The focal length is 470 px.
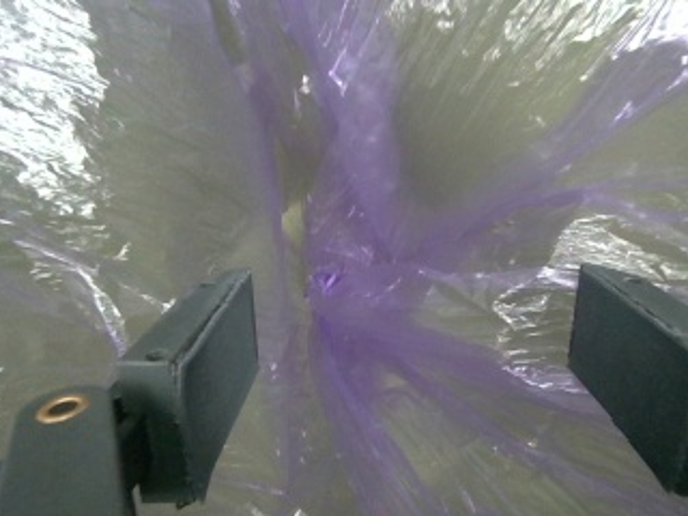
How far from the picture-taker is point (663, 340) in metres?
0.068

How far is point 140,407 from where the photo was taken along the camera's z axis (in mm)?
66

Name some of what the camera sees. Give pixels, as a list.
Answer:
- bag [349, 323]

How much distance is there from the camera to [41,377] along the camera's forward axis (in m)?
0.233

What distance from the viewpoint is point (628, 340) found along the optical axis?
0.250 feet

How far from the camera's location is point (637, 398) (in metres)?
0.074

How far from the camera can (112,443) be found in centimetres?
5.5

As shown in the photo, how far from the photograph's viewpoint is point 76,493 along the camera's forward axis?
4.9 centimetres

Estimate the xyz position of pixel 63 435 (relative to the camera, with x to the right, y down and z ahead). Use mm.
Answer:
(-33, 21, 57)

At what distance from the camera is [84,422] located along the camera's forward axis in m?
0.059
